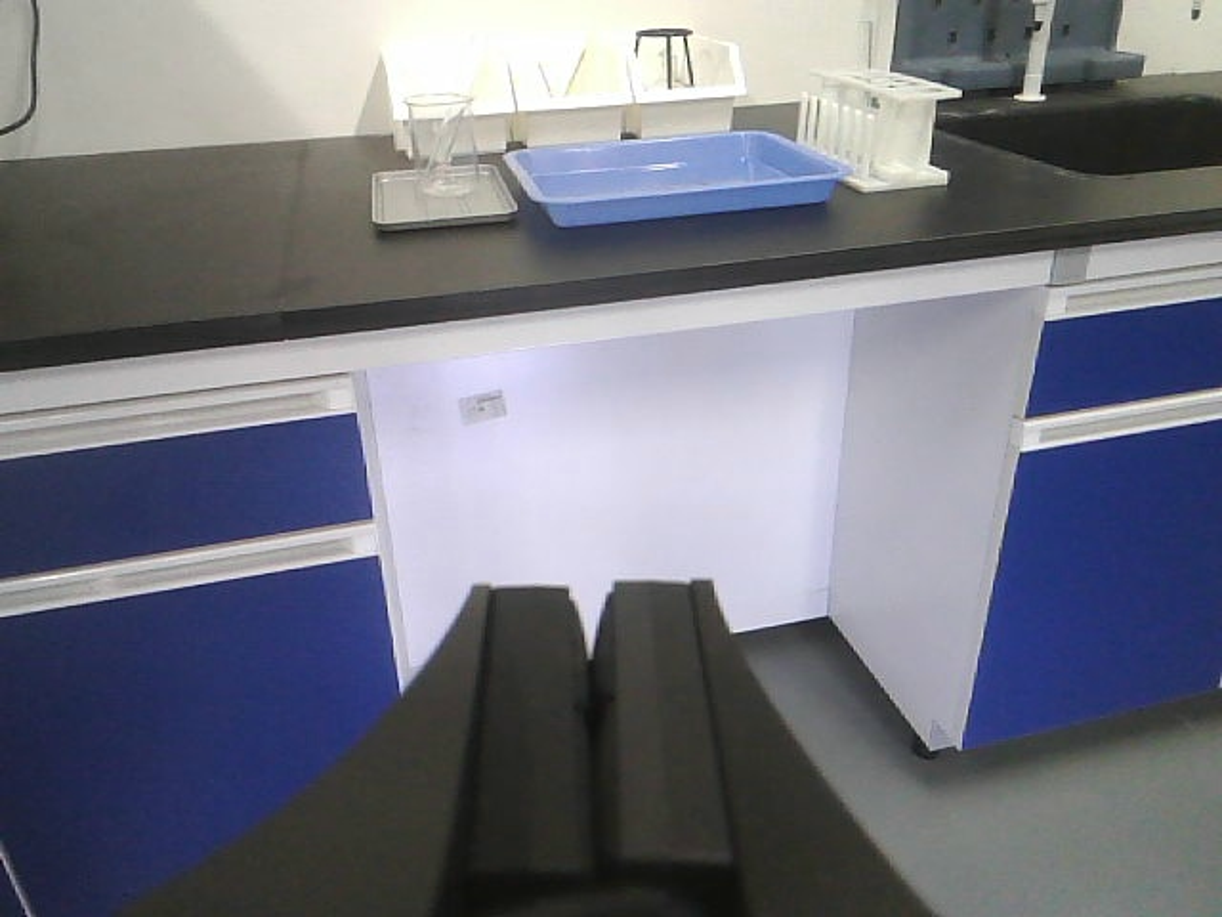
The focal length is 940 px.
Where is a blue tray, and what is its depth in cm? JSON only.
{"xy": [621, 176], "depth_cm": 108.9}
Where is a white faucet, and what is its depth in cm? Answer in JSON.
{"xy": [1033, 81], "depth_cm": 143.5}
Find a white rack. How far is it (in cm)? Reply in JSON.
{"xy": [867, 119], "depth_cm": 102.1}
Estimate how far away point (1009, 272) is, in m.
0.887
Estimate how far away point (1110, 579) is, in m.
1.111
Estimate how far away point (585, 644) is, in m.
0.111
